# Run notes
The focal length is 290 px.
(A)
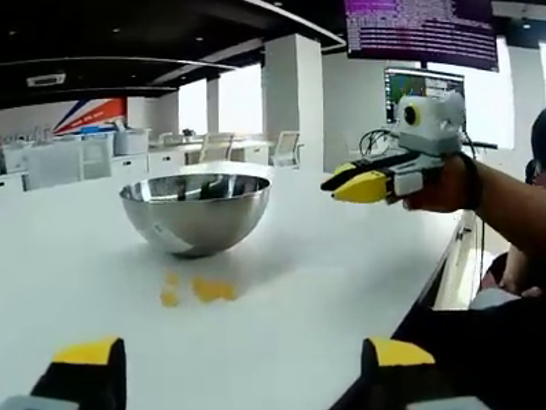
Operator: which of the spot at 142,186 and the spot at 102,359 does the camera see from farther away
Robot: It's the spot at 142,186.
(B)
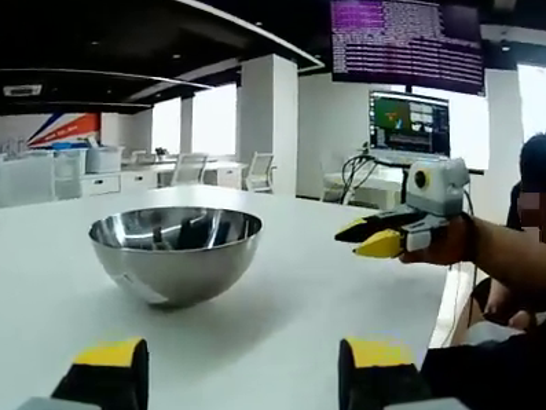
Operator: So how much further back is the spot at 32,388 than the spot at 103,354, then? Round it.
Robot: By about 5 cm.
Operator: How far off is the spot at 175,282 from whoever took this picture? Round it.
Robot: 24 cm.
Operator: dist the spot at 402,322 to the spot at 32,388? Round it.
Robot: Around 36 cm, point to point.
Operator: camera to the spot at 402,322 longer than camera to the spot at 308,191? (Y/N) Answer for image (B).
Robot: N
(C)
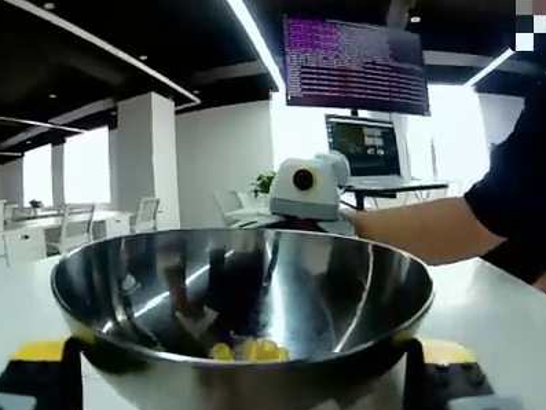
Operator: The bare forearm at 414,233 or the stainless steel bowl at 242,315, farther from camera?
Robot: It's the bare forearm.
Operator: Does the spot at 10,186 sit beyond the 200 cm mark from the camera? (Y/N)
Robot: Y
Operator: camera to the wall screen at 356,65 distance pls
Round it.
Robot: 94 cm from the camera.
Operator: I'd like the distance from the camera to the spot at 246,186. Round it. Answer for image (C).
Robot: I'd estimate 484 cm.
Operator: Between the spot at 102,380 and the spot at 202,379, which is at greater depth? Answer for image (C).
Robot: The spot at 102,380 is more distant.
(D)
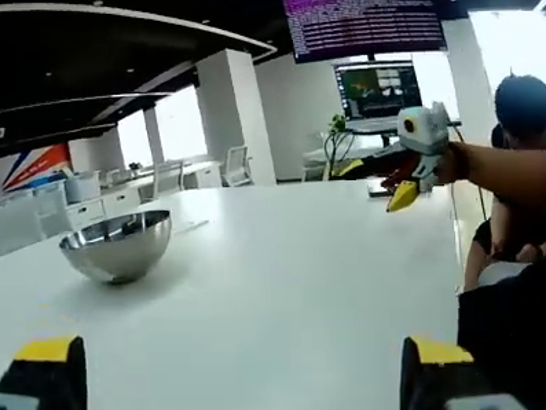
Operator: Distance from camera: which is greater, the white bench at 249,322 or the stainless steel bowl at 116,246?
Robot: The stainless steel bowl is farther.
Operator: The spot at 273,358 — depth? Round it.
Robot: 23 cm or so.
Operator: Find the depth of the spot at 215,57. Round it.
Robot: Its depth is about 428 cm.
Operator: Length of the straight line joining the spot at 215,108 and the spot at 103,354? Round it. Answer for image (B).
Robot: Roughly 588 cm in a straight line.
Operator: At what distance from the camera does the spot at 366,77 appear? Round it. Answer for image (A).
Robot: The depth is 458 cm.
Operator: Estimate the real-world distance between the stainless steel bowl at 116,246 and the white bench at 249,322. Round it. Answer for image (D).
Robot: The distance is about 21 cm.
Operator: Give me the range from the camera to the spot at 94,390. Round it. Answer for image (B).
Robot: 6 cm or so.
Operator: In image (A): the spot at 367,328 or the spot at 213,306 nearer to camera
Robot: the spot at 367,328
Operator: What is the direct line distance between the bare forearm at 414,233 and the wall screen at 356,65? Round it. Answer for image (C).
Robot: Around 81 cm, point to point.
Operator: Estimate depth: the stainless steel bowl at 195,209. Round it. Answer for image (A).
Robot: Approximately 29 cm.
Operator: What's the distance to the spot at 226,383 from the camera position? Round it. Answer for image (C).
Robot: 6 cm, roughly.
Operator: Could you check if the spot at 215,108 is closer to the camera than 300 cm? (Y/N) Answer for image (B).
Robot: N
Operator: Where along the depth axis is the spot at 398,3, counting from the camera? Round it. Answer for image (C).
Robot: I'd say 248 cm.
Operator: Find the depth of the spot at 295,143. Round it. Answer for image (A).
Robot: Close to 386 cm.
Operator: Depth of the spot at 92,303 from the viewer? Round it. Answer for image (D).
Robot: Approximately 36 cm.
